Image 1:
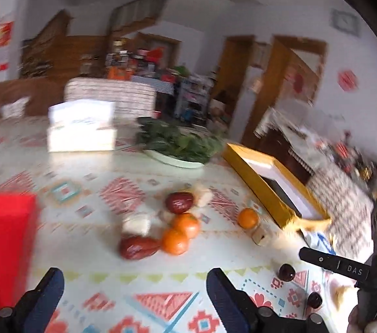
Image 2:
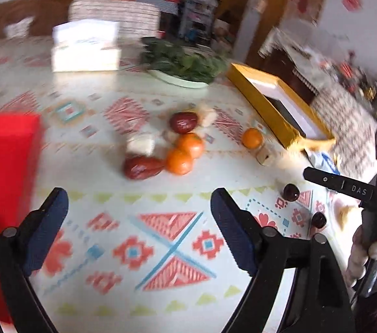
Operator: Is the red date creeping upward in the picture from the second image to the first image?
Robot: no
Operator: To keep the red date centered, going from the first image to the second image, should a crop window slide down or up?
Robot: up
